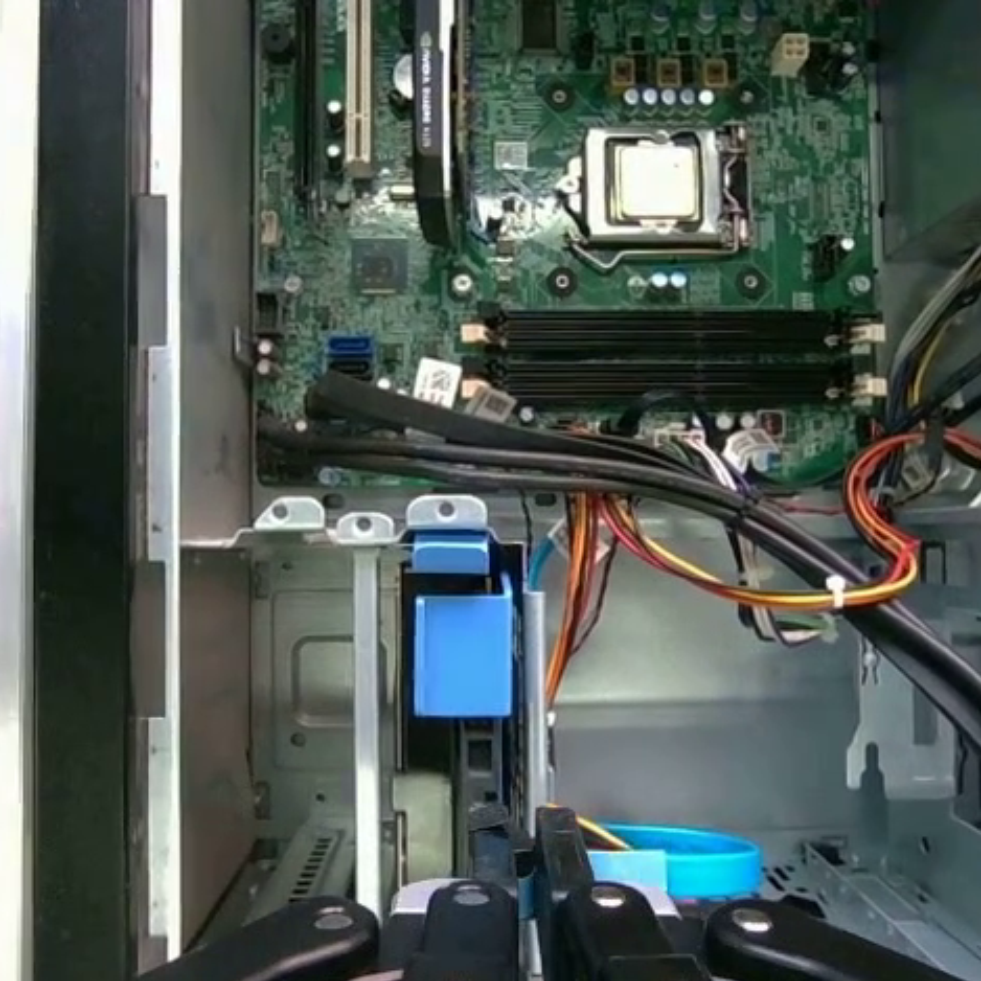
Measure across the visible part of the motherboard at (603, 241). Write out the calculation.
True size ≈ 24.5 cm
Edge pixels: (254, 241), (873, 241)
Size in the image = 873 − 254 = 619 px
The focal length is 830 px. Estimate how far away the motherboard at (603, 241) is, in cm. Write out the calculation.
Distance from the camera = focal length × true size / size in the image = 830 × 24.5 / 619 = 32.9 cm
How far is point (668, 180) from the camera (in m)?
0.321
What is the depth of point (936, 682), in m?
0.230
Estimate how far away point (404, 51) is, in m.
0.325
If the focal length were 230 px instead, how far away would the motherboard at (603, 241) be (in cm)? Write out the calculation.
Distance from the camera = focal length × true size / size in the image = 230 × 24.5 / 619 = 9.1 cm
